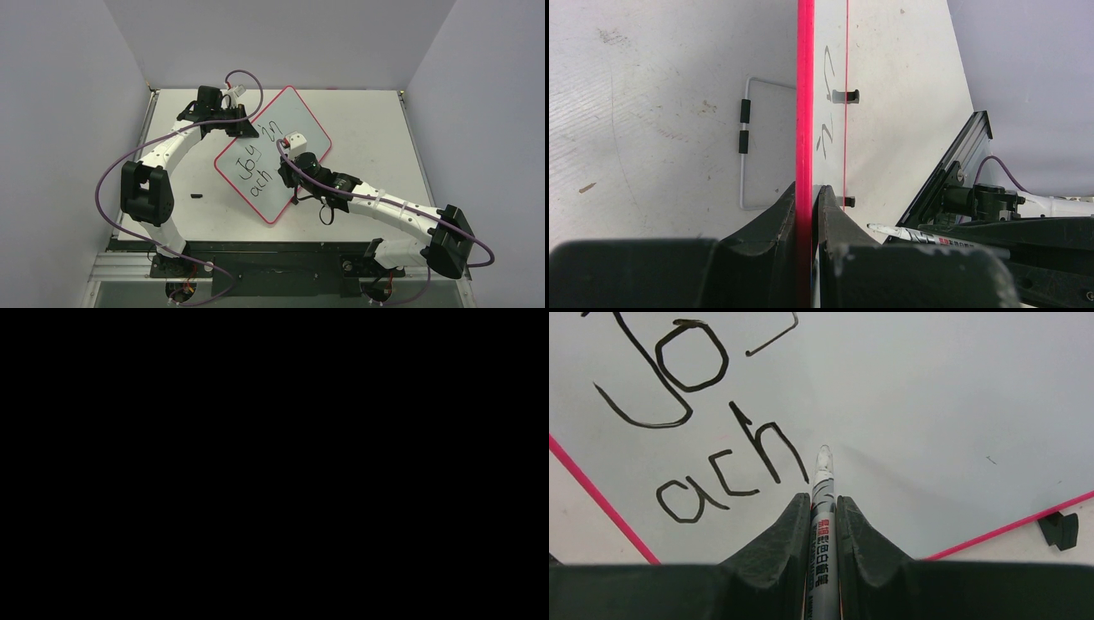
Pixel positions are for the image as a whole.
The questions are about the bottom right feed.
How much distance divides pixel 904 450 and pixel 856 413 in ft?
0.139

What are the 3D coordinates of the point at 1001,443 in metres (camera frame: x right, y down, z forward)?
(0.120, -0.015, 0.238)

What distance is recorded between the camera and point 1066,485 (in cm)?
26.5

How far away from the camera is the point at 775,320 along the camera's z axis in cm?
18.0

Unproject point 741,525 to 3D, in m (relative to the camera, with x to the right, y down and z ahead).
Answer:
(-0.053, 0.039, 0.241)

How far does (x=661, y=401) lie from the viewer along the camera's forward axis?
0.192 meters

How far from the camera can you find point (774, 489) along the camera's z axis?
9.09 inches

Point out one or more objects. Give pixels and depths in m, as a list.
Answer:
- black clip (1059, 530): 0.266 m
- grey marker (823, 477): 0.158 m

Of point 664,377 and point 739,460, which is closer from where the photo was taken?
point 664,377

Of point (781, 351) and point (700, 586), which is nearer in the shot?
point (700, 586)

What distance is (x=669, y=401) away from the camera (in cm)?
19.3

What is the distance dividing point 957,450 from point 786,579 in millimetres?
197

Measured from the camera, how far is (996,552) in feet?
0.960

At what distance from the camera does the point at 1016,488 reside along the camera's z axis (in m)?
0.260

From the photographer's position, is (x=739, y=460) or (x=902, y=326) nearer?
(x=902, y=326)

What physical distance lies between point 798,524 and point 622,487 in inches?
6.01

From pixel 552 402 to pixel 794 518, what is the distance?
6.05 inches

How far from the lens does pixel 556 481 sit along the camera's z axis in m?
0.358
